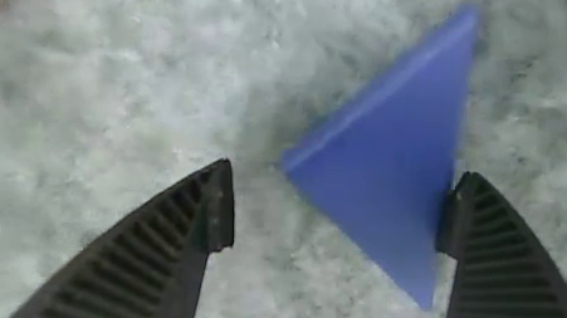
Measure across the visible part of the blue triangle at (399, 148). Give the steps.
Real size ~ 3.2 cm
Opposite edges: (309, 133), (454, 158)
Apparent size = sqrt((454 - 309)**2 + (158 - 133)**2) = 147 px
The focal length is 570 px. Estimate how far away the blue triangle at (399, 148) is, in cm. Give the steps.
Depth = focal length * real size / apparent size = 570 * 3.2 / 147 = 12.4 cm
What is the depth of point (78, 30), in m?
0.13
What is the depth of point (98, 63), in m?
0.13
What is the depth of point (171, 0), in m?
0.13
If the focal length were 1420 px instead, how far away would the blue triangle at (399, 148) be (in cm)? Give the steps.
Depth = focal length * real size / apparent size = 1420 * 3.2 / 147 = 30.9 cm
